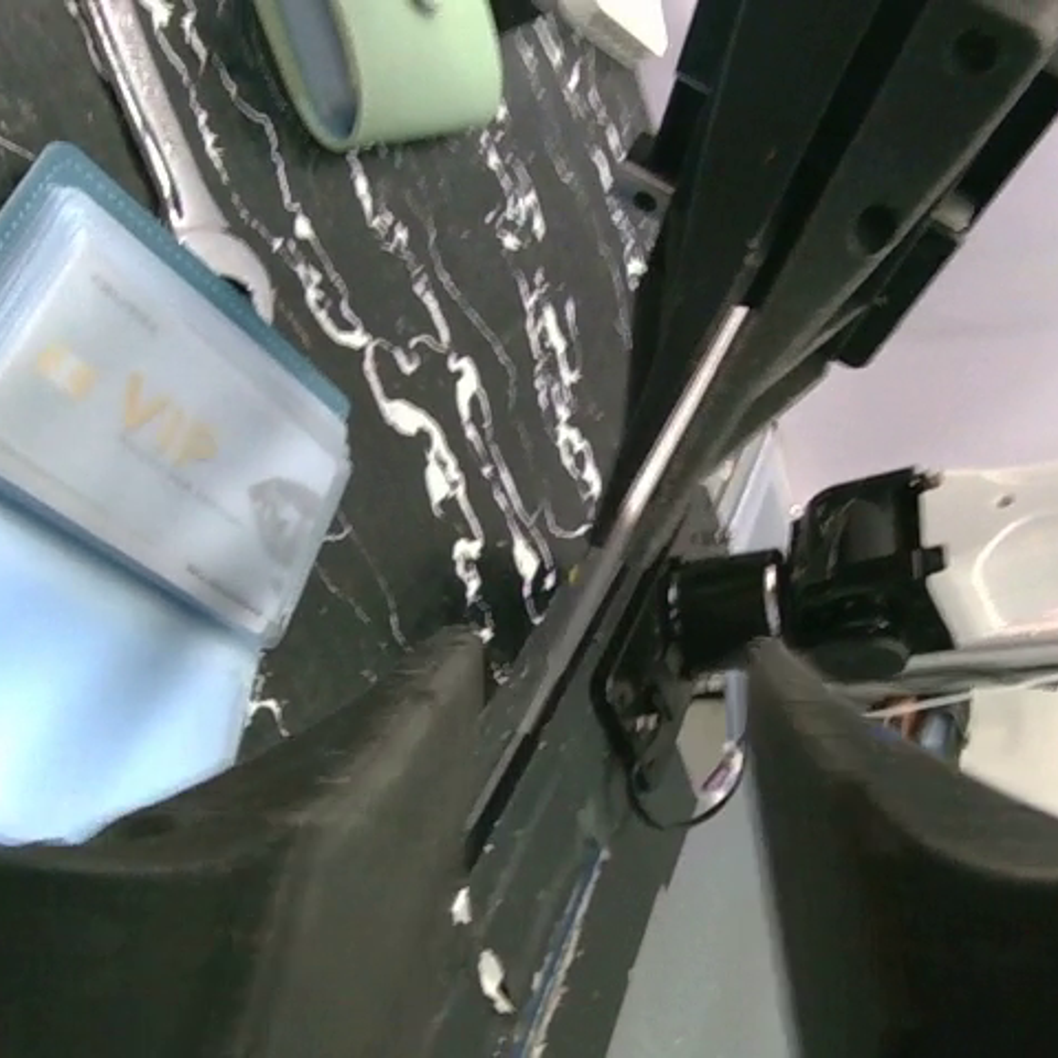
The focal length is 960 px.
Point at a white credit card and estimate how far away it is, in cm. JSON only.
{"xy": [126, 413], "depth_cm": 21.1}
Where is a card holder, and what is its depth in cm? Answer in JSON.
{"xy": [23, 607], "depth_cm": 19.2}
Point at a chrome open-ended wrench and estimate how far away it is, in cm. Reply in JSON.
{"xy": [153, 115], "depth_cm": 25.1}
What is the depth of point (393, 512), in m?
0.32
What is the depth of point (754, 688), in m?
0.13
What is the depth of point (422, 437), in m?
0.34
